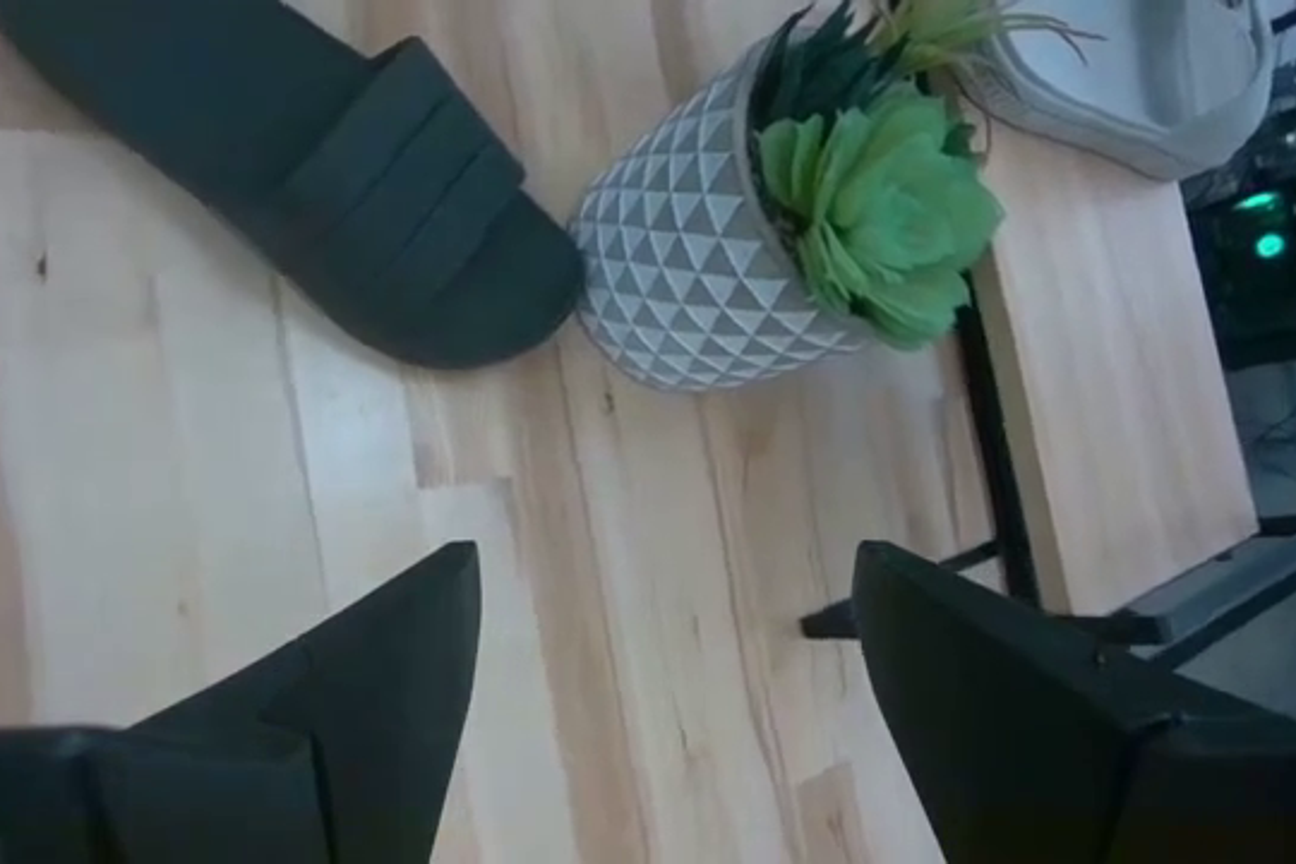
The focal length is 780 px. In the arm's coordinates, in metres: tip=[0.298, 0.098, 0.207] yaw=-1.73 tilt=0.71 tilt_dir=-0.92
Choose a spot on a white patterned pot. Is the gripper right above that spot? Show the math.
White patterned pot: at (702, 315)
Where the gripper would land: (322, 548)
Error right in the image ≈ 0.130 m
Error up in the image ≈ 0.096 m
Image right, in the arm's axes = (cos(yaw), sin(yaw)) = (cos(-1.73), sin(-1.73)) = (-0.159, -0.987)
Image up, in the arm's axes = (-sin(yaw), cos(yaw)) = (0.987, -0.159)
Move = error right × image right + error up × image up = 0.130 × (-0.159, -0.987) + 0.096 × (0.987, -0.159) = (0.074, -0.144) m
Goal = tip + move = (0.298, 0.098) + (0.074, -0.144) = (0.372, -0.046) m
Distance to move = √(0.074² + (-0.144)²) = 0.162 m
Lined up (within 0.02 m)? 0.162 ≥ 0.02, so no
